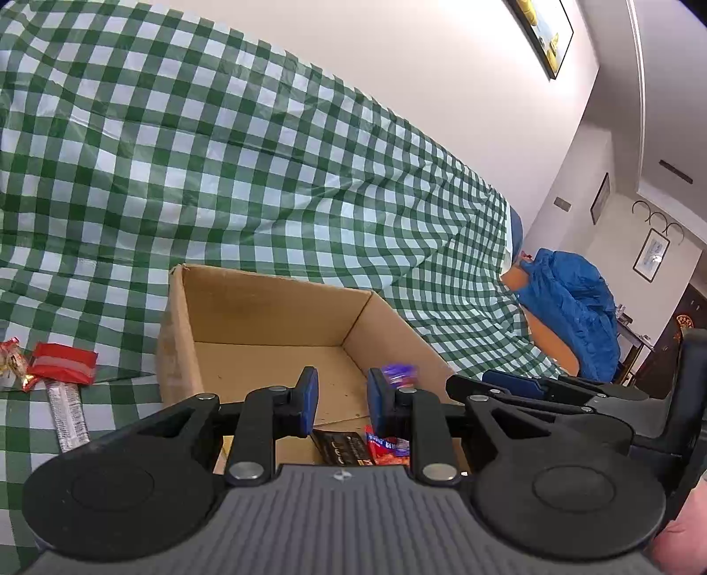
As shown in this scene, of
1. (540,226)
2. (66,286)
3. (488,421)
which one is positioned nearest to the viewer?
(488,421)

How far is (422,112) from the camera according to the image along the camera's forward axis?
0.847m

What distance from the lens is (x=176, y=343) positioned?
236 millimetres

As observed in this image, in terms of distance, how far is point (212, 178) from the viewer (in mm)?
488

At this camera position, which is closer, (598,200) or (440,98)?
(440,98)

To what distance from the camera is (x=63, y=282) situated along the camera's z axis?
0.331m

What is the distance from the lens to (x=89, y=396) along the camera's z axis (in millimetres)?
248

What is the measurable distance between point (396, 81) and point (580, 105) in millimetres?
1730

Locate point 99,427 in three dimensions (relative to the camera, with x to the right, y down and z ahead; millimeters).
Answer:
(-237, 127, 231)

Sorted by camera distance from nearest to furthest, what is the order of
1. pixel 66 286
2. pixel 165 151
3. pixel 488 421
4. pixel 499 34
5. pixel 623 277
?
pixel 488 421
pixel 66 286
pixel 165 151
pixel 499 34
pixel 623 277

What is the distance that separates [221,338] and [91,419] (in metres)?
0.191

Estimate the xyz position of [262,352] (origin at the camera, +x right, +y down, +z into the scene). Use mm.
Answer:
(-107, 74, 414)

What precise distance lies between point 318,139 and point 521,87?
1120 mm

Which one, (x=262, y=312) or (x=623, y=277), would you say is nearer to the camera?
(x=262, y=312)

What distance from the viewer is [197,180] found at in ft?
1.548

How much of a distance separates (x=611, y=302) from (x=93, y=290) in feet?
5.465

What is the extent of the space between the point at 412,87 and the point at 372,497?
973mm

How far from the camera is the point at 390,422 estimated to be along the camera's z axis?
0.098 metres

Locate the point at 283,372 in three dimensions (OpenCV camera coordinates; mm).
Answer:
(-77, 96, 399)

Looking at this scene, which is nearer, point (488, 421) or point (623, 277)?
point (488, 421)

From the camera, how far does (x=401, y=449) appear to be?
34.0 centimetres

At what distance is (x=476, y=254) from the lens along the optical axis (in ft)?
3.695

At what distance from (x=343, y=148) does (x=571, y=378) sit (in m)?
0.593
